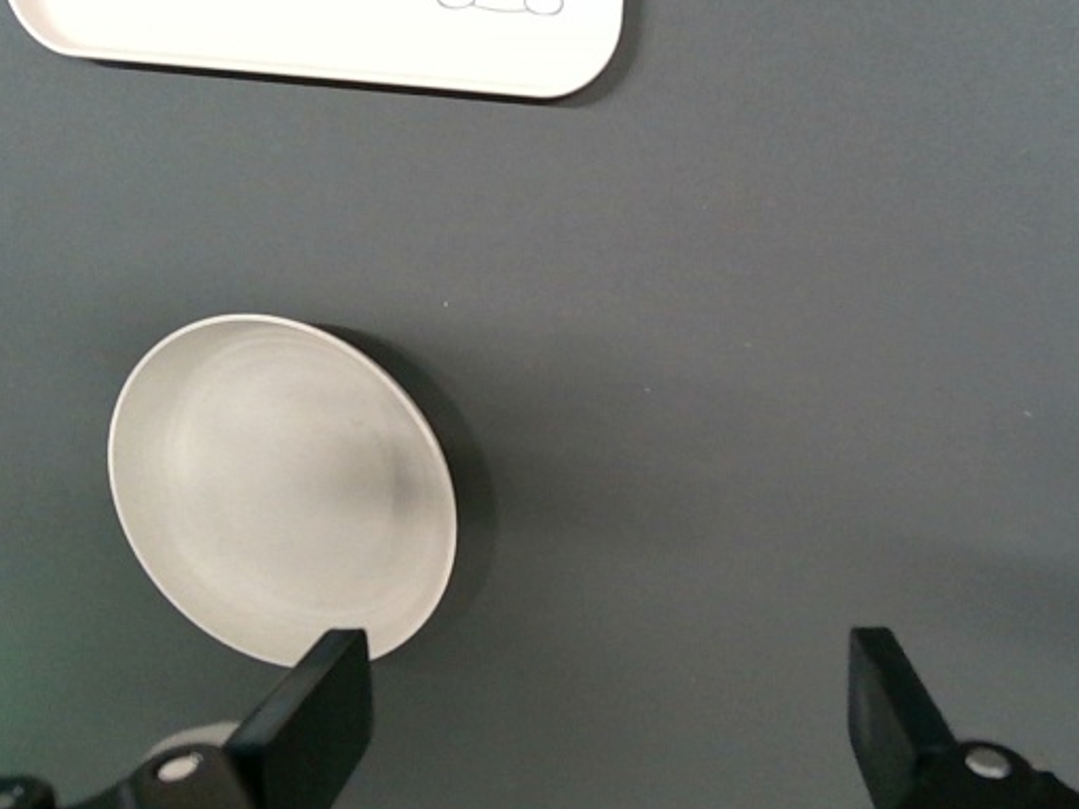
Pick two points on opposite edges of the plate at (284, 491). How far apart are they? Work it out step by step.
Actual span ≈ 19.8 cm
Opposite edges: (147, 355), (419, 627)
Span in pixels = √((419 - 147)² + (627 - 355)²) = 385 px
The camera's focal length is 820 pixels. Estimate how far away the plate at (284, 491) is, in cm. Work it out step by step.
Depth = focal length × actual span / span in pixels = 820 × 19.8 / 385 = 42.2 cm
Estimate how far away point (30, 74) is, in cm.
41.6
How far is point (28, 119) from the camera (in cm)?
42.3
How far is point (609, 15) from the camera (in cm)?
35.7
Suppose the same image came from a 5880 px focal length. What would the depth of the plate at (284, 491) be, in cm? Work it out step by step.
Depth = focal length × actual span / span in pixels = 5880 × 19.8 / 385 = 302.4 cm
